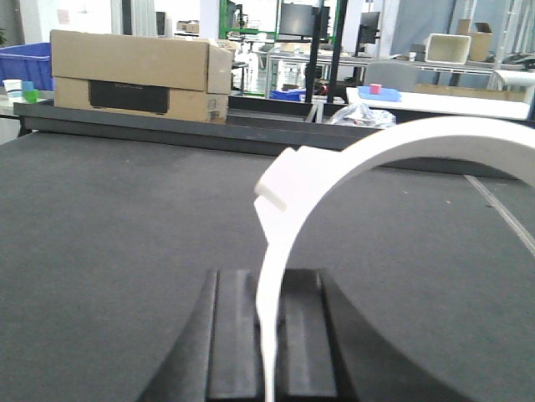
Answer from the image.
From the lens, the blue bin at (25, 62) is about 178.6 cm away.
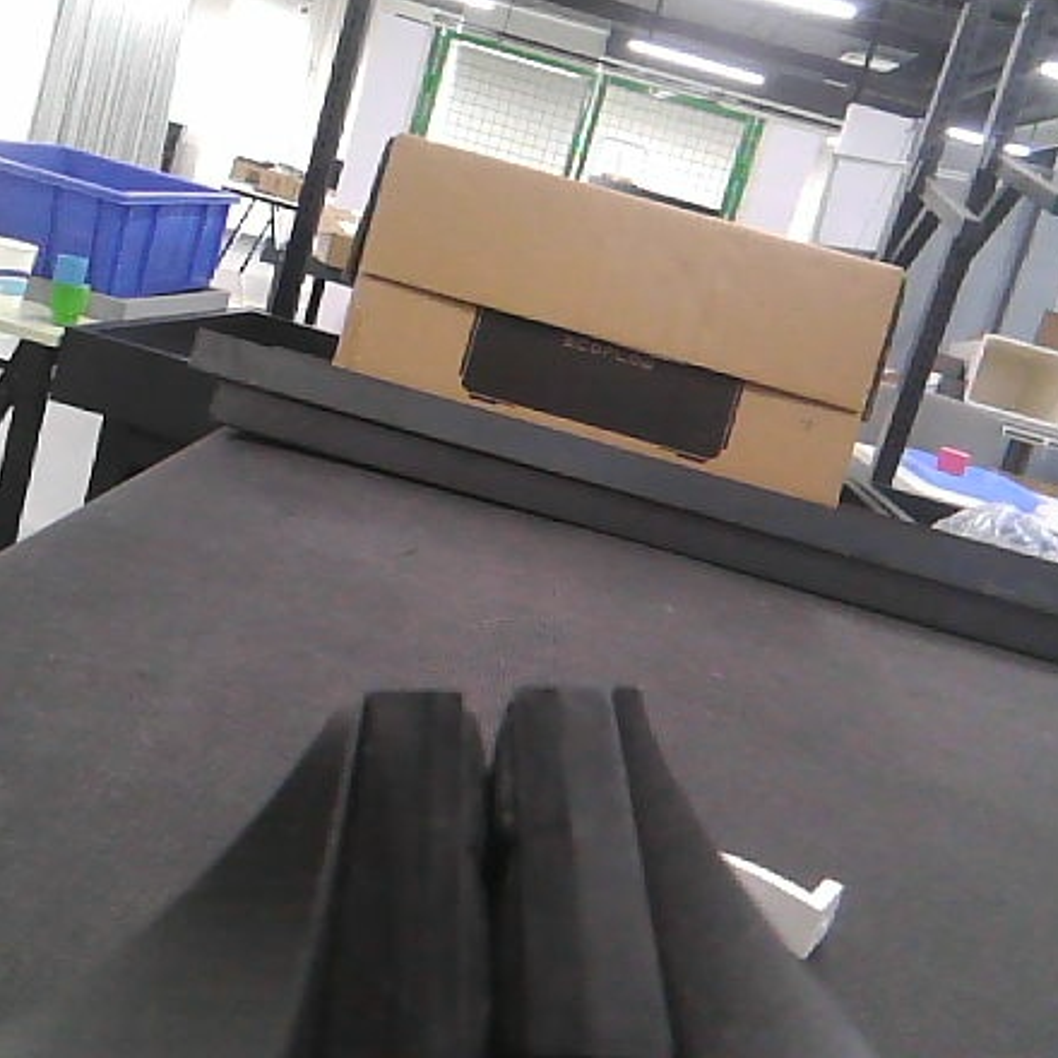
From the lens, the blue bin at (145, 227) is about 165.6 cm away.
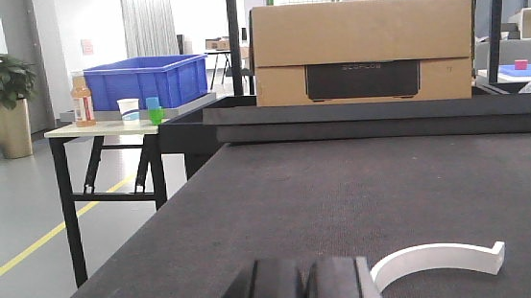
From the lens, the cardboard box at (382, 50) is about 99.1 cm away.
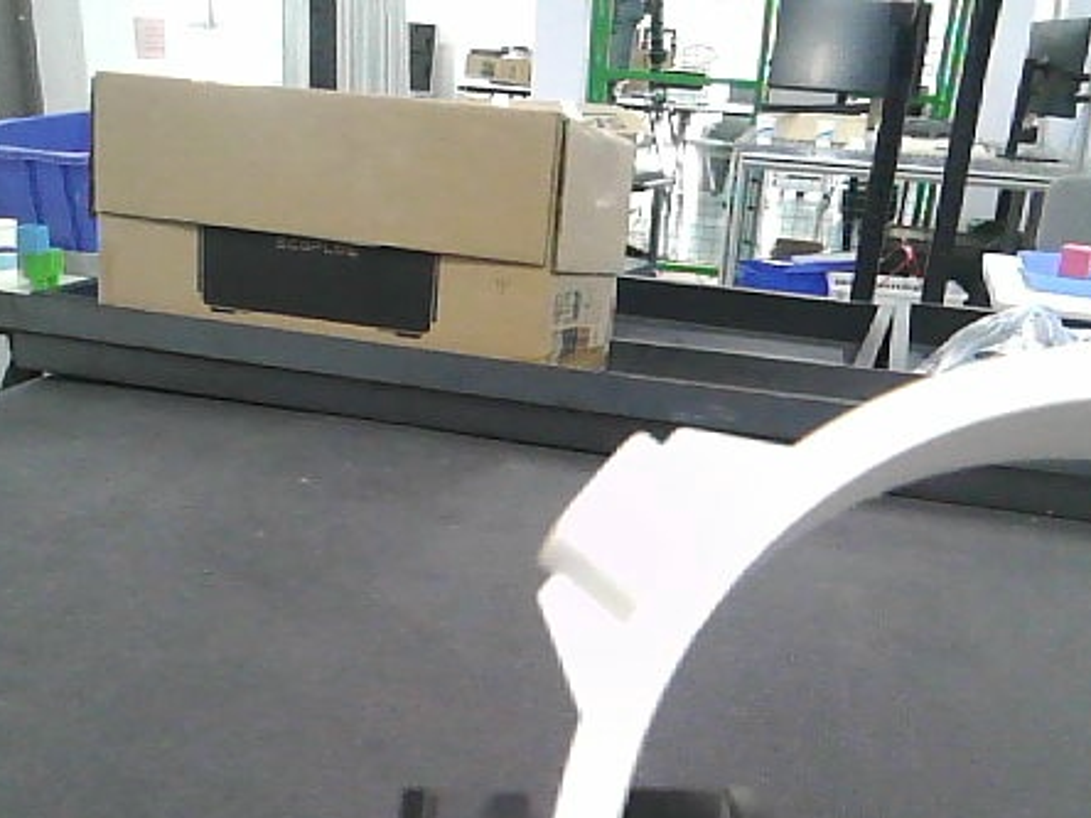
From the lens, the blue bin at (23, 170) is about 179.3 cm away.
